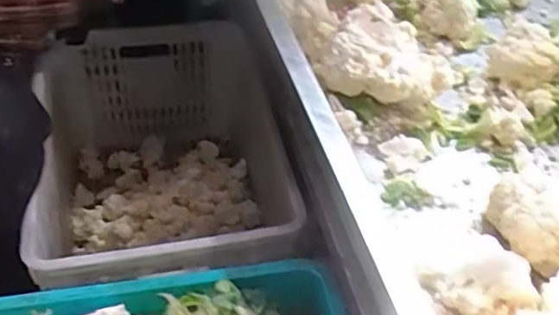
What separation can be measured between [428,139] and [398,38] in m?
0.141

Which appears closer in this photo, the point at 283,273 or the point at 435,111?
the point at 283,273

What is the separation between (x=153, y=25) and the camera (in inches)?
44.21

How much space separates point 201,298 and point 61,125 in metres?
0.563

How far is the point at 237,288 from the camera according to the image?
71.3 centimetres

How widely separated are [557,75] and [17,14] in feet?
2.315

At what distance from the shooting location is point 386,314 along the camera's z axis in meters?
0.564

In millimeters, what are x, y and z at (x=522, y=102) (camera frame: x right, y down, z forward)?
(324, -73, 851)

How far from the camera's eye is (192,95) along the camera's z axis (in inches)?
49.84

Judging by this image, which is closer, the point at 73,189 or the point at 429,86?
the point at 429,86

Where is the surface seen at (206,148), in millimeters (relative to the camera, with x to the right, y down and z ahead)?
(-140, -18, 1250)

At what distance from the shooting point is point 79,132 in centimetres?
118.8

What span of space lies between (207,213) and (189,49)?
0.330m

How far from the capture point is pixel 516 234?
0.634 meters

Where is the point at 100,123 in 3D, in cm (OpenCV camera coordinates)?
(-33.5, -6.4, 121.4)

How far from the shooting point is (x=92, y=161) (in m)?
1.221

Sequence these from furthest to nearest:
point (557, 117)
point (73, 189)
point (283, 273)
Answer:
point (73, 189), point (557, 117), point (283, 273)

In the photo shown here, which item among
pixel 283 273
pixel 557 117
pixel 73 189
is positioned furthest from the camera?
pixel 73 189

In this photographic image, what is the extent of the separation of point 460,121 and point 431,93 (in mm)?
74

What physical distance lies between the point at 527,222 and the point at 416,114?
0.819ft

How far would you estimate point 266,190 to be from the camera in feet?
3.478

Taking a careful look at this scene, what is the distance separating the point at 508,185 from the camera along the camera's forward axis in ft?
2.215

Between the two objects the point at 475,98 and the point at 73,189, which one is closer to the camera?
the point at 475,98
